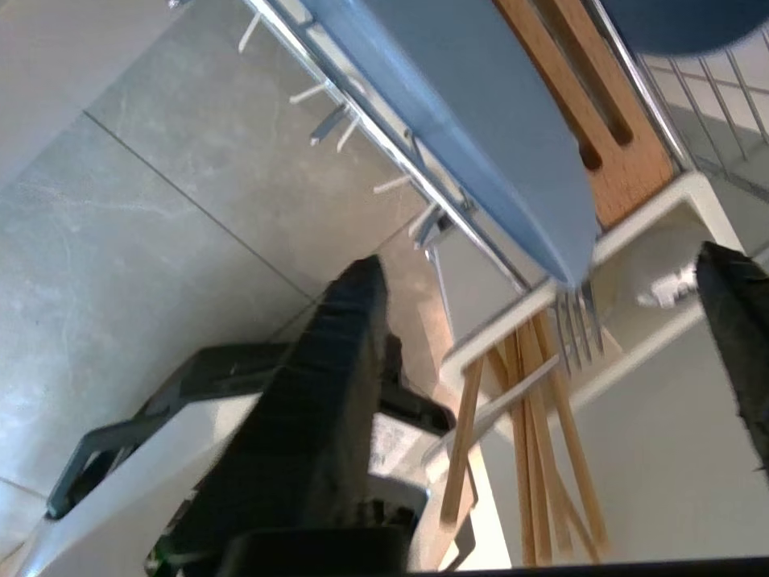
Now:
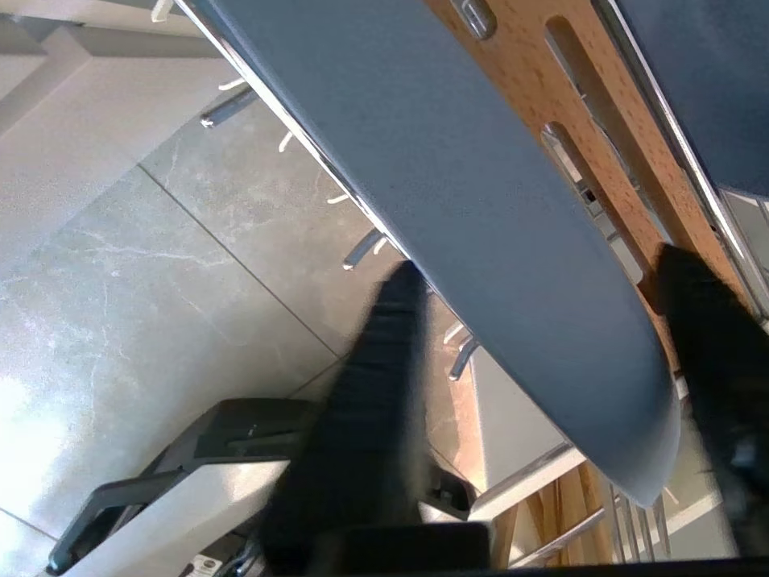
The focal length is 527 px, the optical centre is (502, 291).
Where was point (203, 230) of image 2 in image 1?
[162, 179]
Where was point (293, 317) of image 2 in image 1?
[263, 263]
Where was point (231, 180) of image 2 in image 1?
[186, 126]
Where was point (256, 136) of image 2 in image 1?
[206, 78]
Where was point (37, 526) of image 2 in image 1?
[24, 486]
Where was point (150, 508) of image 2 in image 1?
[143, 448]
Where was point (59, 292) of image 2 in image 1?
[18, 251]
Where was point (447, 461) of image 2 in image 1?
[424, 393]
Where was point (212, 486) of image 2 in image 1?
[199, 422]
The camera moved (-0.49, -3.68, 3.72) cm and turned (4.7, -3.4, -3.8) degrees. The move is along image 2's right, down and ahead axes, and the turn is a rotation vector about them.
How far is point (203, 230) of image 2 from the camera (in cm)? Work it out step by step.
Same point in image 1: (162, 179)
Lens distortion: small
Corrected for the turn = (162, 179) rotated by (-4.7, 3.4, 3.8) degrees = (216, 206)
Disparity in y = 206 − 230 = -24 px
Pixels from centre = 206 − 291 = -85 px
Depth = (focal length × move down − pixels from centre × move ahead) ÷ disparity = (527 × (-3.68) − (-85) × 3.72) ÷ (-24) = (-1939.36 − (-316.2)) ÷ (-24) = -1623.16 ÷ (-24) = 67.6 cm
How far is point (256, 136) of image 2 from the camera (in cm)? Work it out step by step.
Same point in image 1: (206, 78)
Lens distortion: small
Corrected for the turn = (206, 78) rotated by (-4.7, 3.4, 3.8) degrees = (266, 115)
Disparity in y = 115 − 136 = -21 px
Pixels from centre = 115 − 291 = -176 px
Depth = (focal length × move down − pixels from centre × move ahead) ÷ disparity = (527 × (-3.68) − (-176) × 3.72) ÷ (-21) = (-1939.36 − (-654.72)) ÷ (-21) = -1284.64 ÷ (-21) = 61.2 cm
